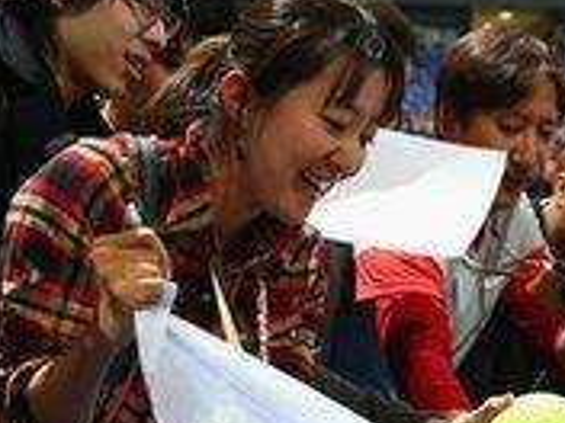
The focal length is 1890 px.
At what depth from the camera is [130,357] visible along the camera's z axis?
7.85 feet

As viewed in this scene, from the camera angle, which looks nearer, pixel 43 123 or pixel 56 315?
pixel 56 315

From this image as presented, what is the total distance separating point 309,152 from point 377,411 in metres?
0.46

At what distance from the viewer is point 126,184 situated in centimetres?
244

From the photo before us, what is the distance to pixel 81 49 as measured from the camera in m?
2.94

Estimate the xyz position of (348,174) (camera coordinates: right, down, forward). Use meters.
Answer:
(0.09, -0.05, 2.62)

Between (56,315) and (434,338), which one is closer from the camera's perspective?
(56,315)

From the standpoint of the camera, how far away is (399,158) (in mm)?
3224

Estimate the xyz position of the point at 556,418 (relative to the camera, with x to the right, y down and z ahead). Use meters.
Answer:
(0.38, 0.29, 2.66)

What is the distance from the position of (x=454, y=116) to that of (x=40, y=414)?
158 cm

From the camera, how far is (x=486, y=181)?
3147mm

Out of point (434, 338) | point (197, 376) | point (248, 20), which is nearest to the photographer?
point (197, 376)

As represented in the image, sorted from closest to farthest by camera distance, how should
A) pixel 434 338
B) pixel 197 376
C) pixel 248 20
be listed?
pixel 197 376, pixel 248 20, pixel 434 338

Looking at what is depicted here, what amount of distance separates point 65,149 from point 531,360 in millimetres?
1685

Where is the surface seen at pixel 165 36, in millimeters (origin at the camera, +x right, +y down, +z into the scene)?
(-189, -283, 3050)

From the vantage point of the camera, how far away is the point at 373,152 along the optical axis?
3235mm

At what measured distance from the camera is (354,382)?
3.04m

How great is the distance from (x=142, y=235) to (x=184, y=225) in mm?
348

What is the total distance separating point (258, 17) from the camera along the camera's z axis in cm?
265

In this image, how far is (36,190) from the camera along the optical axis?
234 centimetres

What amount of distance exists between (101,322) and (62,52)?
2.79 ft

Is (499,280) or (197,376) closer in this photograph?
(197,376)

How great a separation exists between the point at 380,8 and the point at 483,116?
0.88 meters
